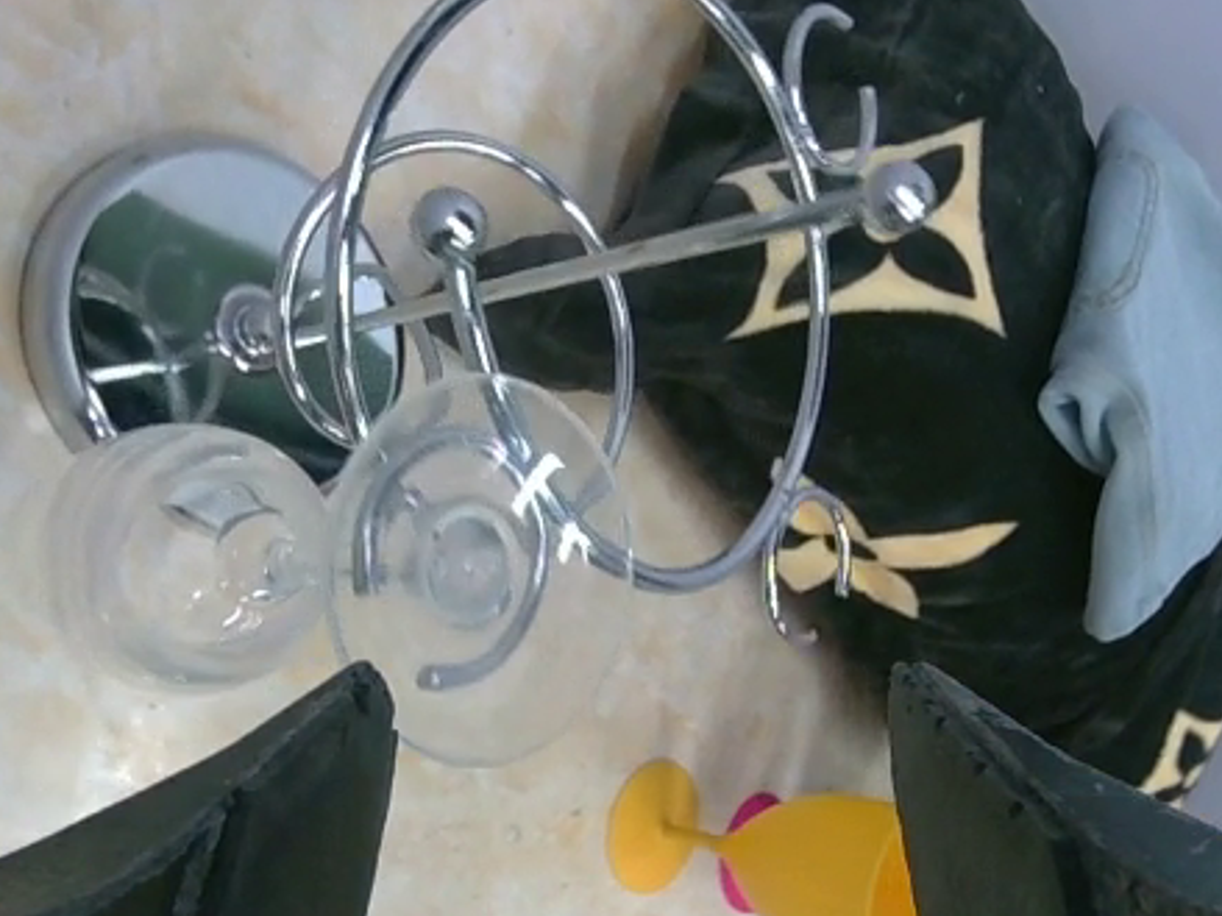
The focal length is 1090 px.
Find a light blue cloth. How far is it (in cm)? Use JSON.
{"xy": [1162, 393], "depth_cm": 53.1}
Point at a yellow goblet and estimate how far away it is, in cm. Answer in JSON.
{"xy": [816, 864], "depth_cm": 49.8}
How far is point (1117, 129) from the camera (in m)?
0.60
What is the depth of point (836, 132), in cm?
49.7
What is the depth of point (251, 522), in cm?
26.2
